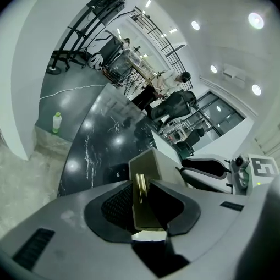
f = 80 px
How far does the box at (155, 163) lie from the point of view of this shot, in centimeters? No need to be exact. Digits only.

12

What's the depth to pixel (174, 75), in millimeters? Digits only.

1290

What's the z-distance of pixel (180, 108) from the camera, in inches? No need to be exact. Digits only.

49

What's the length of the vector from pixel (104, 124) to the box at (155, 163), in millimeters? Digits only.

135

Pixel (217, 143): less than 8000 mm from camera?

Yes

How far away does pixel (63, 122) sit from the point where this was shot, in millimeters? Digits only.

601

